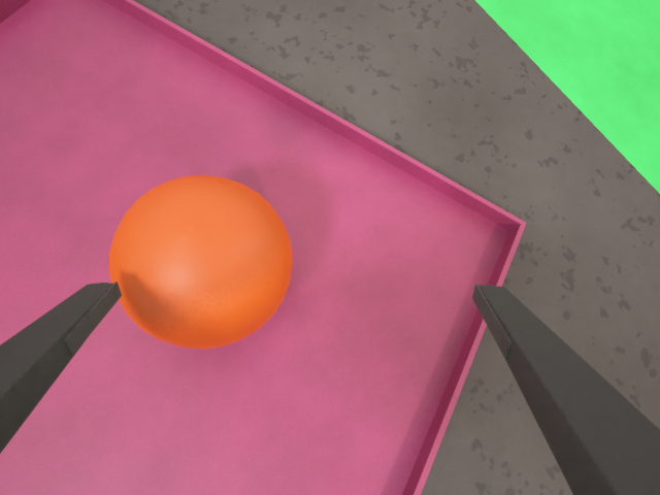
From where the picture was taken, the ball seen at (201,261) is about 11 cm away.
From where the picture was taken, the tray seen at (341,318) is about 18 cm away.
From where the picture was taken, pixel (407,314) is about 19 cm away.
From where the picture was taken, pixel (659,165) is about 25 cm away.
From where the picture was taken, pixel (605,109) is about 26 cm away.
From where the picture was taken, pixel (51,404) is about 15 cm away.
